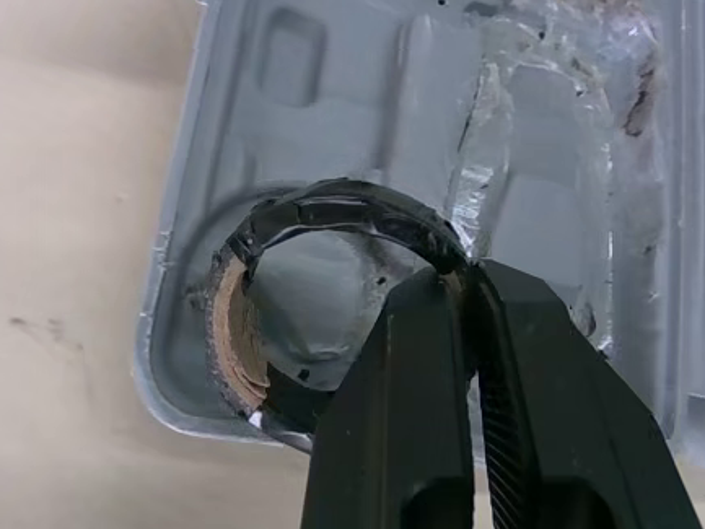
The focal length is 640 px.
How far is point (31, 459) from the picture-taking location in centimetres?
13.5

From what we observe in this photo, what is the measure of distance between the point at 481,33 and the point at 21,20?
108 mm

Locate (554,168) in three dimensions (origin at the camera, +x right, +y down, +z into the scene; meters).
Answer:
(0.052, -0.025, 0.161)

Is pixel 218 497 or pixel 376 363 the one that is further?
pixel 218 497

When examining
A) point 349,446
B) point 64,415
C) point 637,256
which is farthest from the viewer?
point 637,256

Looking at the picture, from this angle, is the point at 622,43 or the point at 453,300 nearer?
the point at 453,300

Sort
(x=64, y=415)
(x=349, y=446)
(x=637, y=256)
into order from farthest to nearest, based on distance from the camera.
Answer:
(x=637, y=256)
(x=64, y=415)
(x=349, y=446)

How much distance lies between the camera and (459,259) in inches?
3.72

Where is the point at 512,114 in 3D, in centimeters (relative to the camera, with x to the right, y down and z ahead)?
(4.1, -3.9, 16.1)

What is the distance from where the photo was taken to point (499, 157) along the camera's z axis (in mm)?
158

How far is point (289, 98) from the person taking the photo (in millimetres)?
145

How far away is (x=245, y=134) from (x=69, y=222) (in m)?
0.042

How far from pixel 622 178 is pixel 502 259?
0.141ft

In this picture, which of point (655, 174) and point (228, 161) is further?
point (655, 174)

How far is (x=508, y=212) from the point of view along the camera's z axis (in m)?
0.155

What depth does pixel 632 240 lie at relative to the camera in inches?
6.29

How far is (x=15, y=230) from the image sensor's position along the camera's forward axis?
0.140 meters

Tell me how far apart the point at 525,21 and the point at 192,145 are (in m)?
0.095

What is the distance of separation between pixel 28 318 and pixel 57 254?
0.046 ft

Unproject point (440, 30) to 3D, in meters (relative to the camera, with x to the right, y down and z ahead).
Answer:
(0.021, -0.057, 0.152)

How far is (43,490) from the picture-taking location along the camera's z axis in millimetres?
135

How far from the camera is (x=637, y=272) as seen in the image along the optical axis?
6.21 inches

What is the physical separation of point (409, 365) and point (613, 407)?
2.2cm
